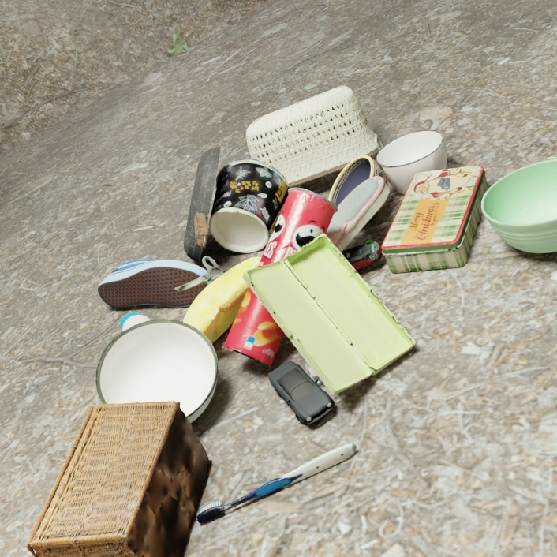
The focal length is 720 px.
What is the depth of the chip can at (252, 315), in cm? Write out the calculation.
Edges: (315, 192), (245, 355)
Actual size across the line of sight ≈ 23.6 cm
Apparent size = √((315 - 245)² + (355 - 192)²) = 177 px
Distance from the camera = focal length × actual size / apparent size = 720 × 23.6 / 177 = 96.0 cm
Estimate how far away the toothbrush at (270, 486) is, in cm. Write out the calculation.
Edges: (196, 518), (356, 446)
Actual size across the line of sight ≈ 18.8 cm
Apparent size = √((356 - 196)² + (518 - 446)²) = 175 px
Distance from the camera = focal length × actual size / apparent size = 720 × 18.8 / 175 = 77.3 cm
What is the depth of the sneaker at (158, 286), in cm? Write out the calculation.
Edges: (97, 288), (204, 286)
Actual size across the line of sight ≈ 18.0 cm
Apparent size = √((204 - 97)² + (288 - 286)²) = 107 px
Distance from the camera = focal length × actual size / apparent size = 720 × 18.0 / 107 = 121.1 cm
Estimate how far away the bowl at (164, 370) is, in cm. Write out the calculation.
Edges: (96, 370), (217, 370)
Actual size across the line of sight ≈ 15.6 cm
Apparent size = 217 - 96 = 121 px
Distance from the camera = focal length × actual size / apparent size = 720 × 15.6 / 121 = 92.8 cm
